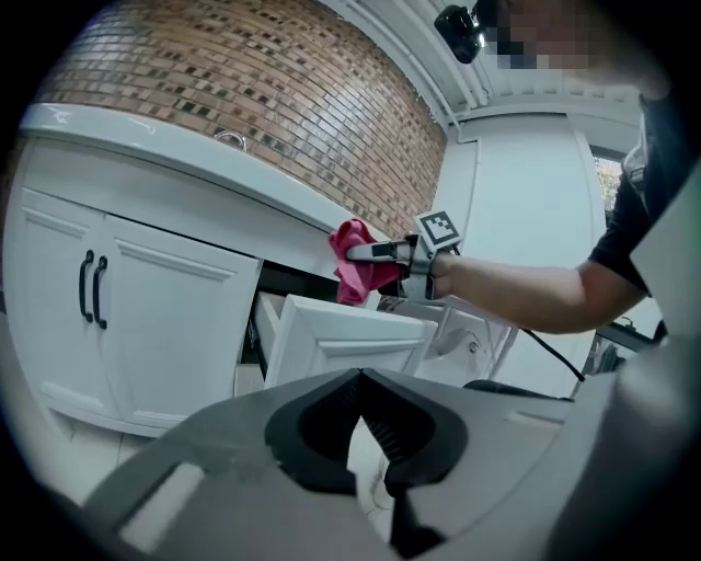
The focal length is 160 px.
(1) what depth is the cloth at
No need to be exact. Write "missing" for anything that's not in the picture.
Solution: approx. 11 inches
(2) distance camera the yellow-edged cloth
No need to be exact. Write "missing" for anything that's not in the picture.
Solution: missing
